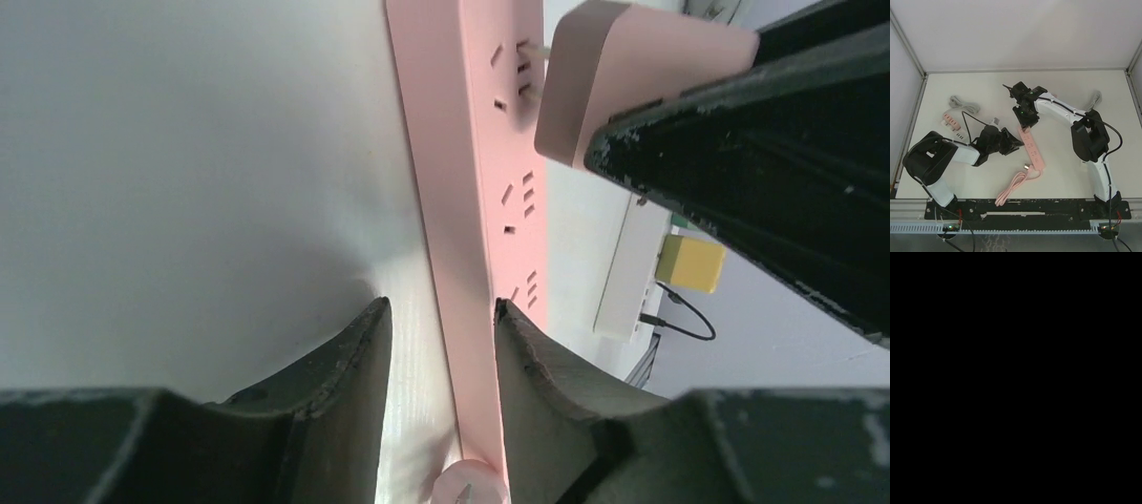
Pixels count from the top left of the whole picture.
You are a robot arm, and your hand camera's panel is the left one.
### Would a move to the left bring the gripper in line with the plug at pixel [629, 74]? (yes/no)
no

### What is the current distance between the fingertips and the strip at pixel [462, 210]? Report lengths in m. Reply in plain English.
The strip at pixel [462, 210] sits 0.033 m from the gripper's fingertips.

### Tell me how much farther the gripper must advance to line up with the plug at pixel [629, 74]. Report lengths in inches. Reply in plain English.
The gripper's remaining advance to be level with the plug at pixel [629, 74] is 0.9 in.

